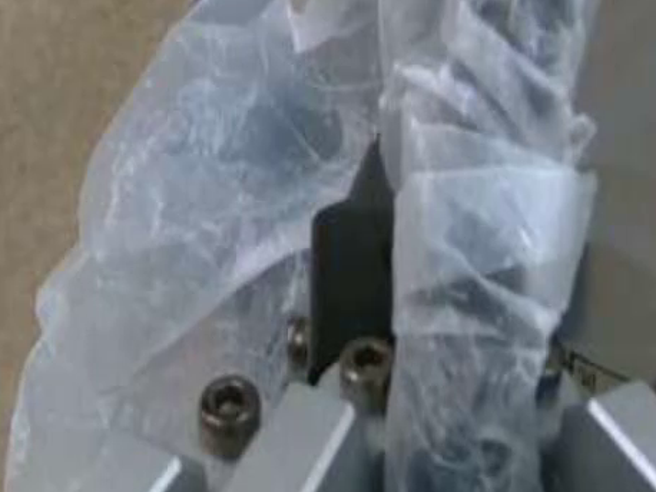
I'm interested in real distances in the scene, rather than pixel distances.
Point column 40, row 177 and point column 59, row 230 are 2.7 centimeters apart.
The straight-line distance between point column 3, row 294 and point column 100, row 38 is 12.9 centimeters.
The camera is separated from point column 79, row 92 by 41.9 centimeters.
